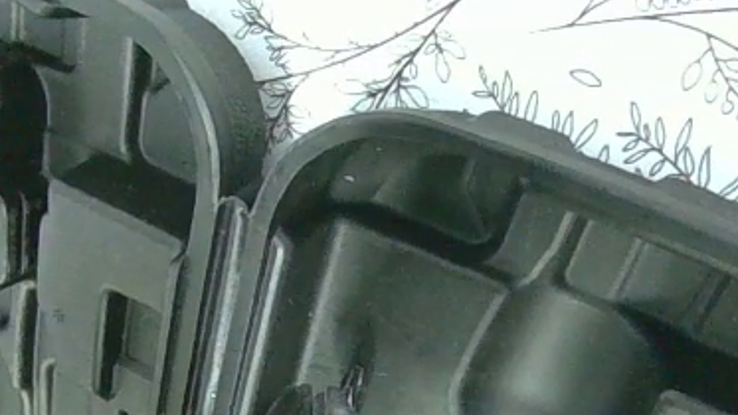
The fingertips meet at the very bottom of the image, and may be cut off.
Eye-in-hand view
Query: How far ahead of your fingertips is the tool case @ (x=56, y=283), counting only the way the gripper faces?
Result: 4.1 centimetres
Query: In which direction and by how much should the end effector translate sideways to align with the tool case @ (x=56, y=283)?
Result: left: 6.1 centimetres
